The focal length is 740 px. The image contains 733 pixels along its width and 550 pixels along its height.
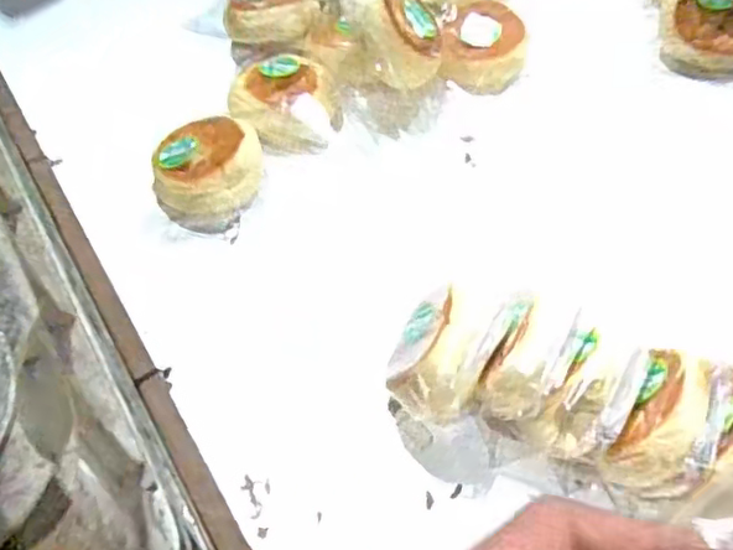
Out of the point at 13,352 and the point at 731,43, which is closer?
the point at 13,352

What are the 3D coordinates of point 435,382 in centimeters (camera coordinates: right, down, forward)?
(4.0, 6.2, 42.7)

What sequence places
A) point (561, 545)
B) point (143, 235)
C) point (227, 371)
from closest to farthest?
point (561, 545) < point (227, 371) < point (143, 235)

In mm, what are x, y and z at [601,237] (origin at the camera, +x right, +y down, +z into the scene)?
(181, -29, 573)

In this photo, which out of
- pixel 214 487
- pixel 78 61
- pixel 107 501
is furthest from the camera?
pixel 78 61

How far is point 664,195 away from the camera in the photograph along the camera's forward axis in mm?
597

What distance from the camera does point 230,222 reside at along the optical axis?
0.586 meters

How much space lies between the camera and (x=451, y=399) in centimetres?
42.5

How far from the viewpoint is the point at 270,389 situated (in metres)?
0.521

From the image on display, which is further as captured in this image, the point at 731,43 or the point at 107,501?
the point at 731,43

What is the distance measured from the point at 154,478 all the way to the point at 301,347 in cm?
21.8

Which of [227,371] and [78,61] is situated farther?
[78,61]

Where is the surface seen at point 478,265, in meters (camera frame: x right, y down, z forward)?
(0.085, -0.007, 0.561)

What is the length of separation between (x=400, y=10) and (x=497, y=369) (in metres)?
0.330

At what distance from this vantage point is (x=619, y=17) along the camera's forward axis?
2.293 ft

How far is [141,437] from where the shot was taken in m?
0.353

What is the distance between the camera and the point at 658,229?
58.4cm

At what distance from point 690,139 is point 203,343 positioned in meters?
0.432

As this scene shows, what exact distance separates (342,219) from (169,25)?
0.306m

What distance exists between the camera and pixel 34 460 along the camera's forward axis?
0.631 ft

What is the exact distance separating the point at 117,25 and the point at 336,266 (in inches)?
15.09

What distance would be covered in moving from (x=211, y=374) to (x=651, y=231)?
35.5 cm

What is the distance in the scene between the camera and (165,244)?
0.580 meters
